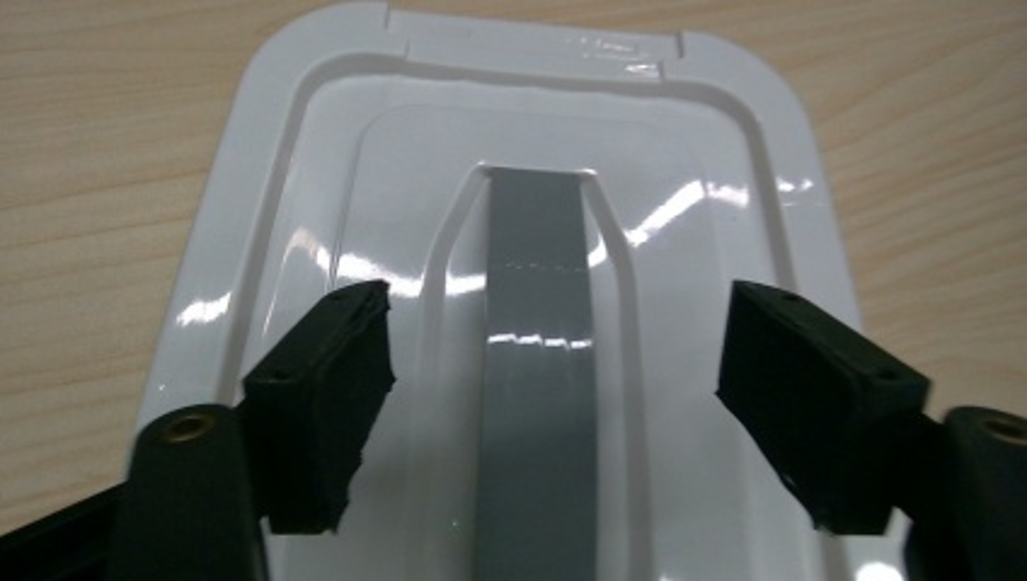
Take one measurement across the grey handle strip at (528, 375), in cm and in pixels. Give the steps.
Real size ≈ 2.5 cm
Opposite edges: (485, 375), (594, 375)
Apparent size = 594 − 485 = 109 px
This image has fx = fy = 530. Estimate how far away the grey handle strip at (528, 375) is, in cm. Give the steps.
Distance = focal length × real size ÷ apparent size = 530 × 2.5 ÷ 109 = 12.2 cm
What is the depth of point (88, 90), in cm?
15.6
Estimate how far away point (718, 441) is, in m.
0.135
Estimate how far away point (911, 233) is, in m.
0.162
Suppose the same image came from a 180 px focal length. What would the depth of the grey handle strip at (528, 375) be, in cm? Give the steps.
Distance = focal length × real size ÷ apparent size = 180 × 2.5 ÷ 109 = 4.1 cm
